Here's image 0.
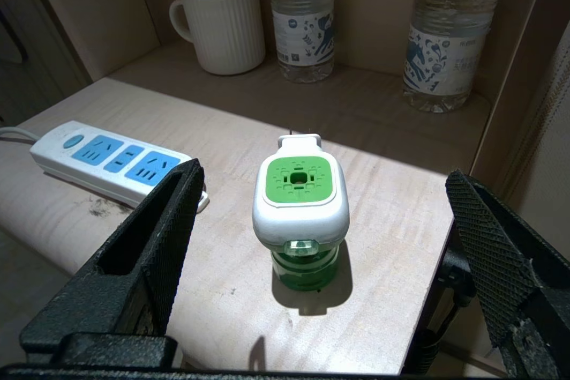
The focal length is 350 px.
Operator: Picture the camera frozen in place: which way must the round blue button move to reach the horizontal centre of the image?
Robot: Right
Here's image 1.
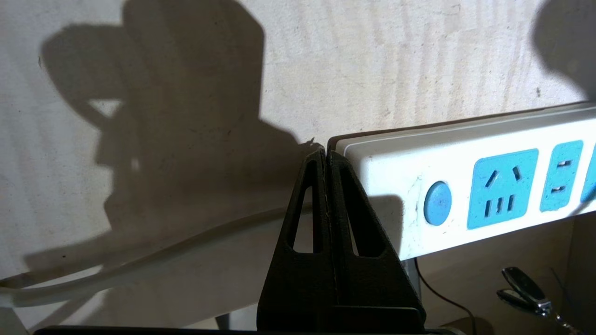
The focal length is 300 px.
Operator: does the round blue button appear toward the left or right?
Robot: Right
